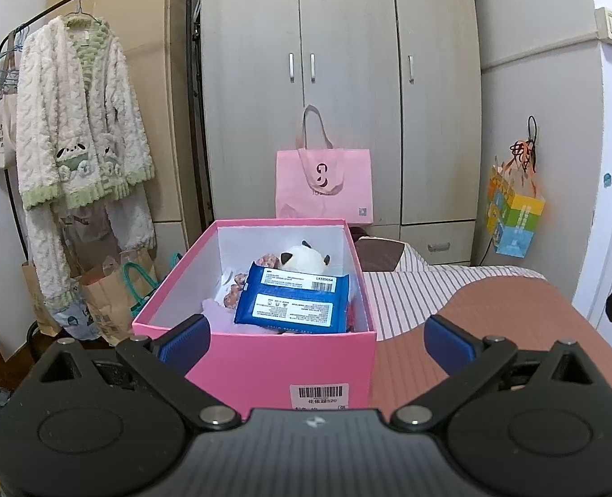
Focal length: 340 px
[request] From the camera, how far is the spot at pixel (484,83)?
[a] 0.271 m
[b] 1.110 m
[c] 0.548 m
[reply] [b]
[request] Of the spot at pixel (322,371) and the spot at pixel (297,194), is the latter farther from the camera?
[a] No
[b] Yes
[reply] [b]
[request] Range to the spot at pixel (512,59)?
[a] 0.149 m
[b] 0.858 m
[c] 0.267 m
[d] 0.479 m
[reply] [b]
